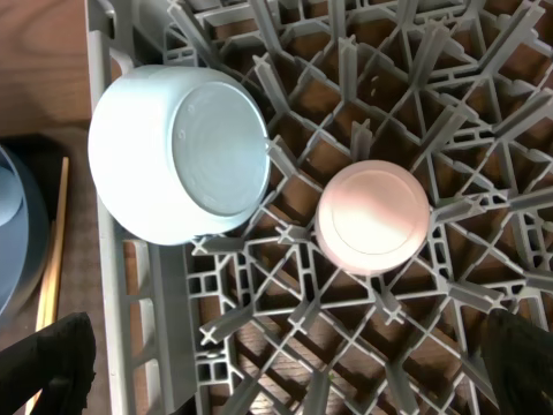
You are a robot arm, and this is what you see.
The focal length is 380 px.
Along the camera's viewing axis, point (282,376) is 29 centimeters out.
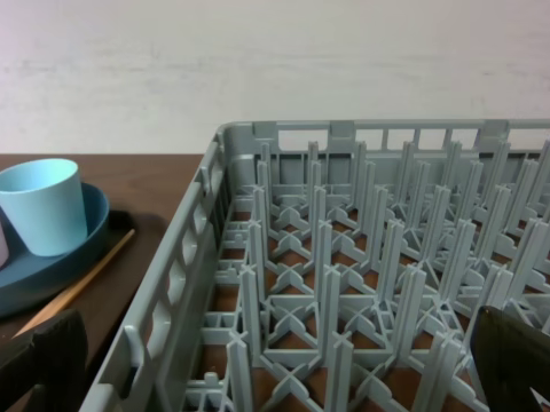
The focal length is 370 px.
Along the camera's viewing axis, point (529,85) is 53 centimeters out.
